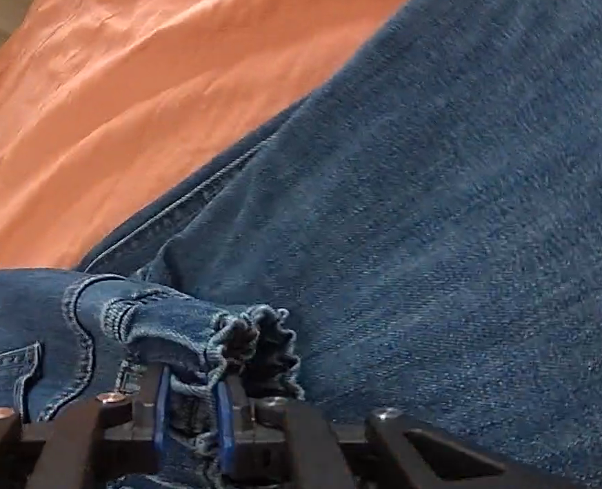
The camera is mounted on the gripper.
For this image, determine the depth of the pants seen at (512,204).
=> 5.8 inches.
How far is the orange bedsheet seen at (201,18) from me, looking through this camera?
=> 11.3 inches.
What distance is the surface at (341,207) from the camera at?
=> 7.4 inches.
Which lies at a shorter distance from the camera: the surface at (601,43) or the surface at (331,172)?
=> The surface at (601,43).
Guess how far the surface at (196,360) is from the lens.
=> 5.2 inches.
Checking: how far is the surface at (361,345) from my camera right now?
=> 6.5 inches.
